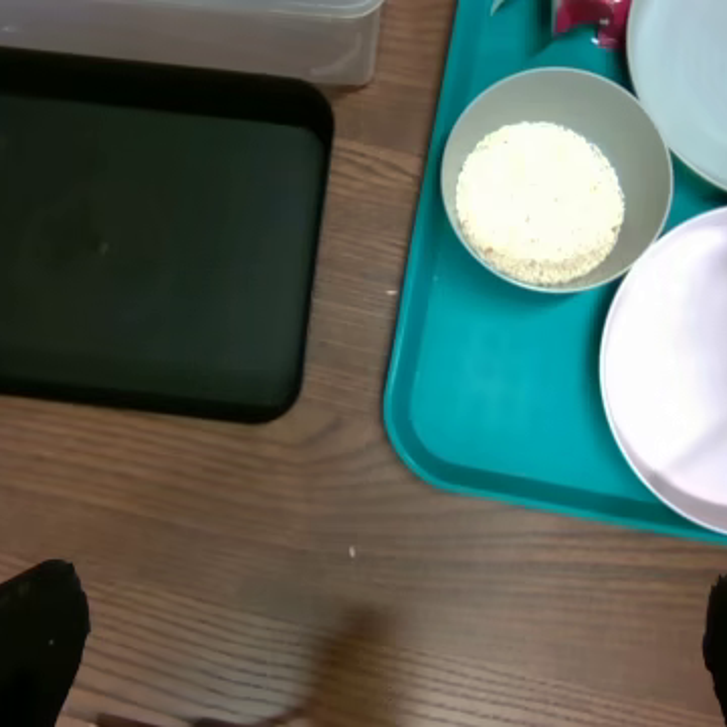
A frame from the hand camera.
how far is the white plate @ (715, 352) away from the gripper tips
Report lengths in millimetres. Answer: 341
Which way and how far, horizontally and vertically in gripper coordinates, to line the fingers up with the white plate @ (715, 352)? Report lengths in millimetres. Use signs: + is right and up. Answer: [184, -88]
